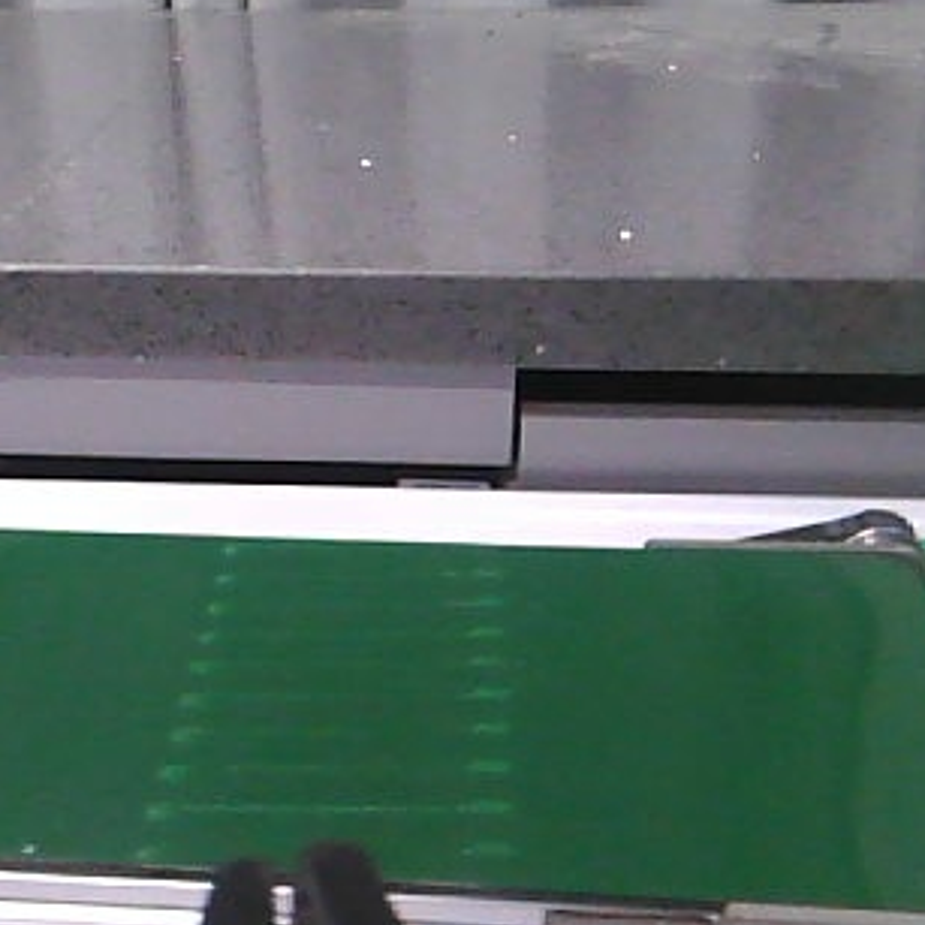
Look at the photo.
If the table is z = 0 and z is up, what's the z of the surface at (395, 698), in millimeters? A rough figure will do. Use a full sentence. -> Relative to the table, the height of the surface at (395, 698) is 69 mm.
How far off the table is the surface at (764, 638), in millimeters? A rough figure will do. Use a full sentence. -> Relative to the table, the height of the surface at (764, 638) is 69 mm.
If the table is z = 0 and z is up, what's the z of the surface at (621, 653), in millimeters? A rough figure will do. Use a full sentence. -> Measured up from the table, the surface at (621, 653) is at 69 mm.
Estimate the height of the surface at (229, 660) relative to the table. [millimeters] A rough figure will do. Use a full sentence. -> Relative to the table, the height of the surface at (229, 660) is 69 mm.
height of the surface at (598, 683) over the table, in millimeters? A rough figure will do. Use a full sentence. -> Measured up from the table, the surface at (598, 683) is at 69 mm.
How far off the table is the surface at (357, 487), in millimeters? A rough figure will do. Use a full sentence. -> Relative to the table, the height of the surface at (357, 487) is 0 mm.
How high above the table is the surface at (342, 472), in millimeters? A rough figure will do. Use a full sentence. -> The surface at (342, 472) is 0 mm above the table.
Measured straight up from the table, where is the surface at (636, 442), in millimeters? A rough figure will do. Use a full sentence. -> Measured up from the table, the surface at (636, 442) is at 19 mm.
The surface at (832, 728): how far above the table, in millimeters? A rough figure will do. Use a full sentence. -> Measured up from the table, the surface at (832, 728) is at 69 mm.
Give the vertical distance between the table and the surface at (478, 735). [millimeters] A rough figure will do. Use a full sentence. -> Measured up from the table, the surface at (478, 735) is at 69 mm.
